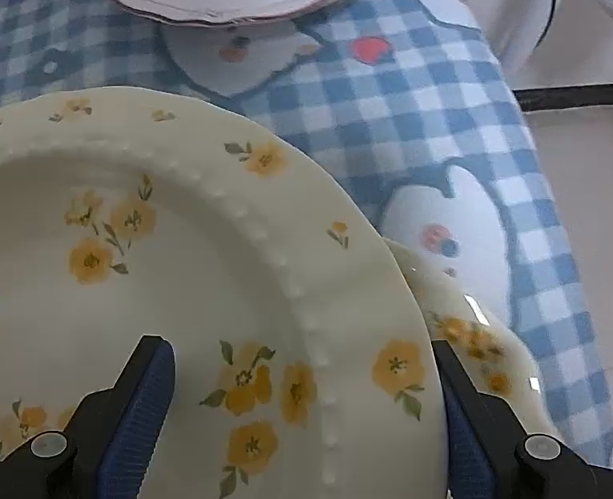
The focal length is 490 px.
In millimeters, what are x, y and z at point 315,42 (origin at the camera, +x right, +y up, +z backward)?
(5, 114, -257)

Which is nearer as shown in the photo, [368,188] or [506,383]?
[506,383]

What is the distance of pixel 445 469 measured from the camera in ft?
0.300

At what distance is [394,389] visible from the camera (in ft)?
0.320

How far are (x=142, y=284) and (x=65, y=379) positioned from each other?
3.7cm

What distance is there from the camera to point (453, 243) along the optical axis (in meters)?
0.217

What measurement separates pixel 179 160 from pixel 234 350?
1.97 inches

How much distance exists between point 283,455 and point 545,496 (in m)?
0.061

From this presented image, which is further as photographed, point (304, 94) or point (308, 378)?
point (304, 94)

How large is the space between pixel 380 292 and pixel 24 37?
0.296 metres

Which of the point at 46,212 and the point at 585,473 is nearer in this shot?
the point at 585,473

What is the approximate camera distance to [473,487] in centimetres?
8.0

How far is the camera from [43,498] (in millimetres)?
61

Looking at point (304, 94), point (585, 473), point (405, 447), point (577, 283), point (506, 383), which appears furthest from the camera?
point (304, 94)

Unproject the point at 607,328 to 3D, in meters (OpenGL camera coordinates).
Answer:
(0.667, -0.182, -0.940)

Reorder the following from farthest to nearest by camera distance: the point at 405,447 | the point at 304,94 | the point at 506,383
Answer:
the point at 304,94 → the point at 506,383 → the point at 405,447

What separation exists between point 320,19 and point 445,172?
117 millimetres

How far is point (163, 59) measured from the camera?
9.99 inches

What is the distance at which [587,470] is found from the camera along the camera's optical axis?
68 mm

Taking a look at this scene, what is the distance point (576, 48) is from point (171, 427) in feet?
3.556

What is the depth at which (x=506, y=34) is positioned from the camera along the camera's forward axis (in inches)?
31.82

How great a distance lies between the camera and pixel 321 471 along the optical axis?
3.61 inches

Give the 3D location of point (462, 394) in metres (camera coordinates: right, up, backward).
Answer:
(0.032, -0.030, -0.095)
